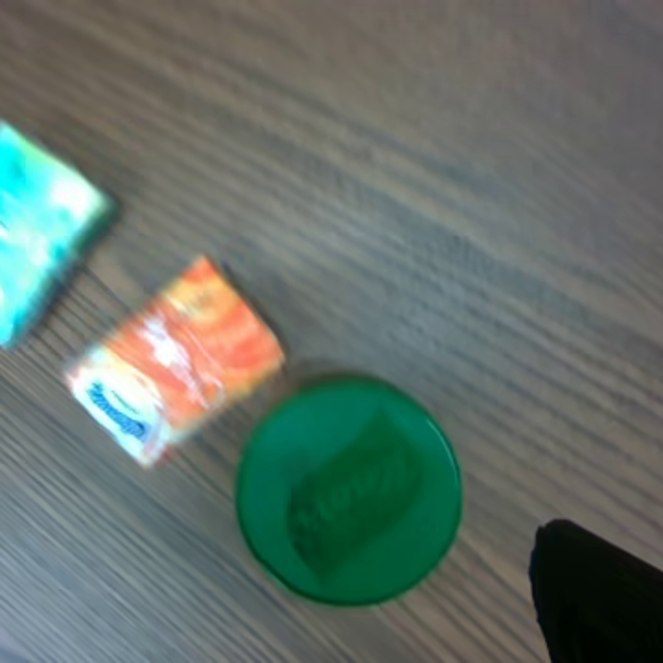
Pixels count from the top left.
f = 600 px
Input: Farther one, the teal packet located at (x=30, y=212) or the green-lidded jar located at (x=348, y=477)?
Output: the teal packet
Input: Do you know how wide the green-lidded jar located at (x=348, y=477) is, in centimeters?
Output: 6.4 centimeters
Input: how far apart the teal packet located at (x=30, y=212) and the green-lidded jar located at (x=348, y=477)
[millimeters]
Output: 154 millimeters
